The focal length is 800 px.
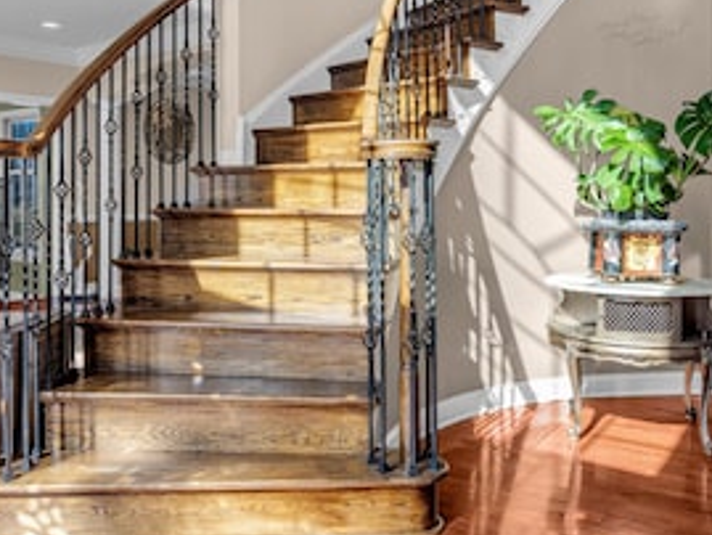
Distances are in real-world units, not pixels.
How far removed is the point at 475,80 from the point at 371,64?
843mm

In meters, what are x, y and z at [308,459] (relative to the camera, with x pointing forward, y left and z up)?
(2.68, 0.17, -0.62)

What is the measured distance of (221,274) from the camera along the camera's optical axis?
126 inches

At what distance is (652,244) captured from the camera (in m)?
3.30

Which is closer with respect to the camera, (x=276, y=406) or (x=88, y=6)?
(x=276, y=406)

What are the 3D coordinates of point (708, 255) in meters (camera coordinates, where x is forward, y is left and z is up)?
(4.36, -1.84, 0.08)

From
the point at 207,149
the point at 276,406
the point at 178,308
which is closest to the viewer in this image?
the point at 276,406

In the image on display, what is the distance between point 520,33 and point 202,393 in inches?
92.1

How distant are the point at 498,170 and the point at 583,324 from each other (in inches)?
34.4

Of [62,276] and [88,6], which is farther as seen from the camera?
[88,6]

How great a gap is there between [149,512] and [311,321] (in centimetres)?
90

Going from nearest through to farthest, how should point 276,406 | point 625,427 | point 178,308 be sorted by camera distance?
point 276,406 < point 178,308 < point 625,427

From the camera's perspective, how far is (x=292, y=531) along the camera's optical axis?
2.51m

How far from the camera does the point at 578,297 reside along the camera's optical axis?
3484 mm

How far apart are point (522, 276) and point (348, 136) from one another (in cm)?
112

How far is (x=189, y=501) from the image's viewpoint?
2476 millimetres

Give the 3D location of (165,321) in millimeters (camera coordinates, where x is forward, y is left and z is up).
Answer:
(2931, 709, -191)

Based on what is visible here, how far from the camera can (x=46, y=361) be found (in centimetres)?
282

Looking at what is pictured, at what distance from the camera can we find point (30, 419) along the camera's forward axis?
265 cm

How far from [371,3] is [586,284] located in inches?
88.8

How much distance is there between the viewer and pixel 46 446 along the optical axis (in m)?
2.71

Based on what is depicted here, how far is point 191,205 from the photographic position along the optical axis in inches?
148

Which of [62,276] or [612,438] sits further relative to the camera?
[612,438]
